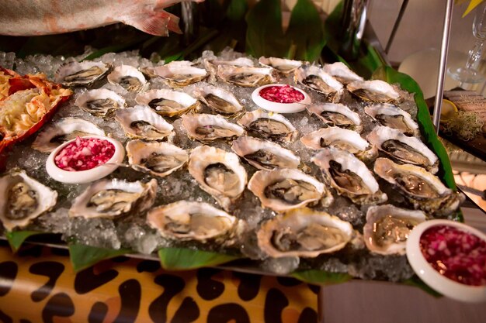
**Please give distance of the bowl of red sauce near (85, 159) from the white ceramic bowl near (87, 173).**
32 mm.

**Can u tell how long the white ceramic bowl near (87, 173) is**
89 mm.

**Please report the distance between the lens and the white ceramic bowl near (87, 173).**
524 mm.

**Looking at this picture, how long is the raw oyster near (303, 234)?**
100 mm.

